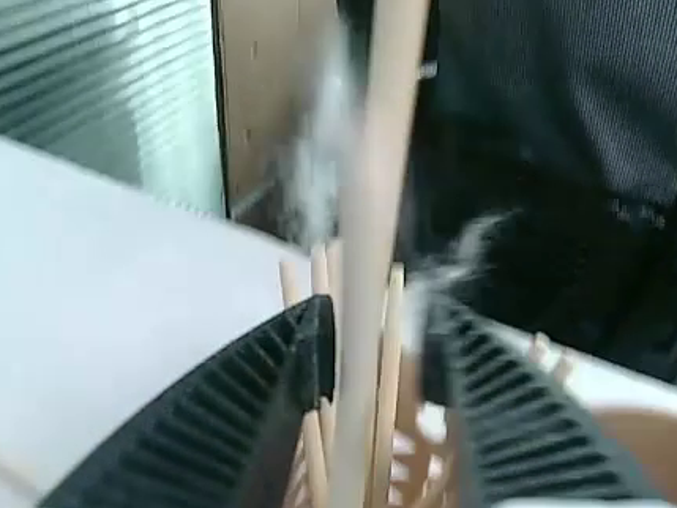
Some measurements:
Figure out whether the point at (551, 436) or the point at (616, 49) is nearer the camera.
The point at (551, 436)

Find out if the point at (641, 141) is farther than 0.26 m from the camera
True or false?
True

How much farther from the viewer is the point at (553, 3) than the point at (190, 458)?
0.511 m

